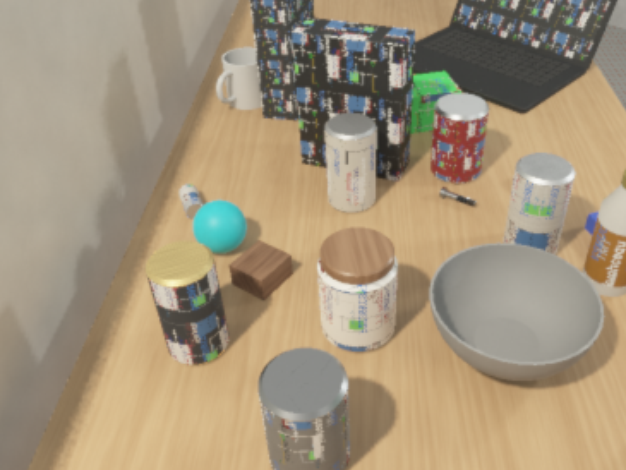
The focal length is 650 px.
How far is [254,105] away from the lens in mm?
1118

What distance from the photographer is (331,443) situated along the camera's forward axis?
53.8cm

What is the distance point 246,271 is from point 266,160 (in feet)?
0.942

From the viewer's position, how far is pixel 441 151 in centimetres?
89.5

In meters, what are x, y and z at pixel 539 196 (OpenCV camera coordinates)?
(0.255, -0.043, 0.718)

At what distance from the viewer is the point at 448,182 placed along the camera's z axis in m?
0.920

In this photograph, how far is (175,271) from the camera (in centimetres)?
62.4

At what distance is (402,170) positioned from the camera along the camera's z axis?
935 mm

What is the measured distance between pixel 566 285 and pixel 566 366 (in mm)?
119

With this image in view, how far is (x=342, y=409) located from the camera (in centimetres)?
52.6

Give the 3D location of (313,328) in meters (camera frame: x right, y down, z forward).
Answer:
(0.000, 0.104, 0.722)

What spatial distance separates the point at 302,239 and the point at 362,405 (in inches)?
10.51

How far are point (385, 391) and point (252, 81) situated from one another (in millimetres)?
630

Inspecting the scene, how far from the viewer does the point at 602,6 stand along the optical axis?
3.707 feet

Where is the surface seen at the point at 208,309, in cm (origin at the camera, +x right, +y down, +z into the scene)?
(-10.4, 7.4, 64.9)

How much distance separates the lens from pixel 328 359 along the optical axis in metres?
0.547
